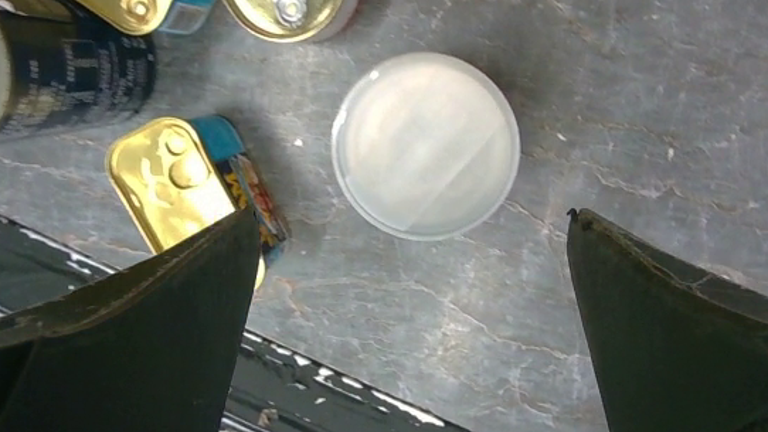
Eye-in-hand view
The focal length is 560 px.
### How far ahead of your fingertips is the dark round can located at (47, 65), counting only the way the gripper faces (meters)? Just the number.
0.104

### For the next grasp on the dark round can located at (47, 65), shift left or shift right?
left

